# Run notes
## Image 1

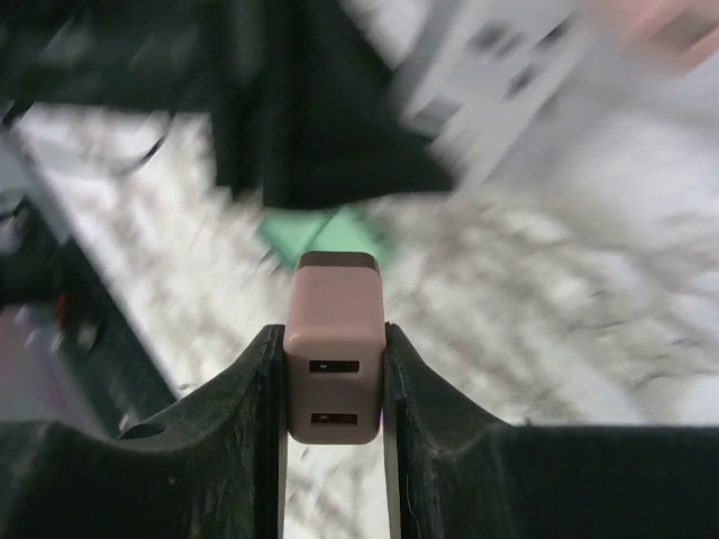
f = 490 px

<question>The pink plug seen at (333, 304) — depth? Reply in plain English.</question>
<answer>Maybe 5.0 inches.</answer>
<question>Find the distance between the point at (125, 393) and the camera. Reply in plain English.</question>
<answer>Depth: 19.5 inches.</answer>
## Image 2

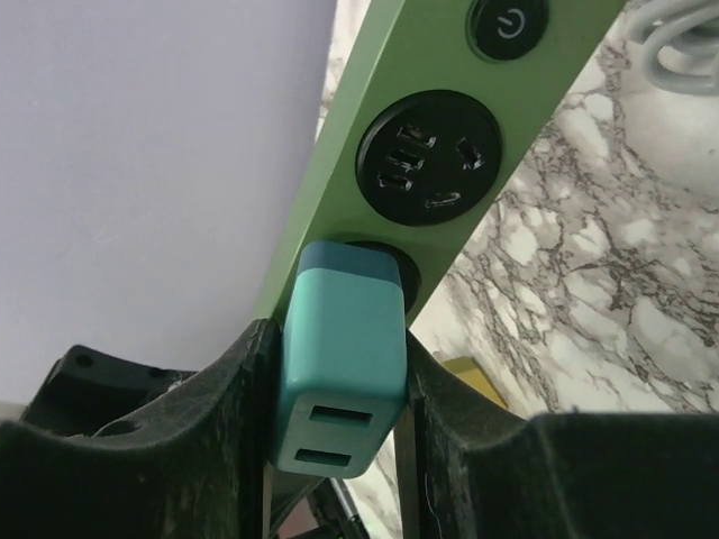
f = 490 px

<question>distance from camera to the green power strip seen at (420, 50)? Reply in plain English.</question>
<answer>The camera is 3.8 inches from the green power strip seen at (420, 50).</answer>
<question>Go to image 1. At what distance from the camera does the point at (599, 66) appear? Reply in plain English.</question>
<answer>I'd say 9.1 inches.</answer>
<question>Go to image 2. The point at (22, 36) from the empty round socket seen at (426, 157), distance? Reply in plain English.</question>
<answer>Looks like 17.2 inches.</answer>
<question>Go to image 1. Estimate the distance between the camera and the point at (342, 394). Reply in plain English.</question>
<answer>Approximately 5.0 inches.</answer>
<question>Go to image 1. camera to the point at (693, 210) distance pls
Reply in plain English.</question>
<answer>The point at (693, 210) sits about 8.6 inches away.</answer>
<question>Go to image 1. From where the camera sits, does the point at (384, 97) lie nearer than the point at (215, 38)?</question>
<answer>nope</answer>
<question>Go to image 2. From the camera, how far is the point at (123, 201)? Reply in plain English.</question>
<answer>It's about 19.7 inches away.</answer>
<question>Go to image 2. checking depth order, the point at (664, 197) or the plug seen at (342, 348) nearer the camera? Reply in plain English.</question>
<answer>The plug seen at (342, 348) sits closer.</answer>
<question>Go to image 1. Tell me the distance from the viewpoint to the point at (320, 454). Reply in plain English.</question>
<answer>That's 14.2 inches.</answer>
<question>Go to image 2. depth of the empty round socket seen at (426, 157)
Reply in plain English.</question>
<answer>That's 4.3 inches.</answer>
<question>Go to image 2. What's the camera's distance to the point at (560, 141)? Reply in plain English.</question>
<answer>It's roughly 9.7 inches from the lens.</answer>
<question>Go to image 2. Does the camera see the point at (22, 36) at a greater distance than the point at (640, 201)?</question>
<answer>yep</answer>
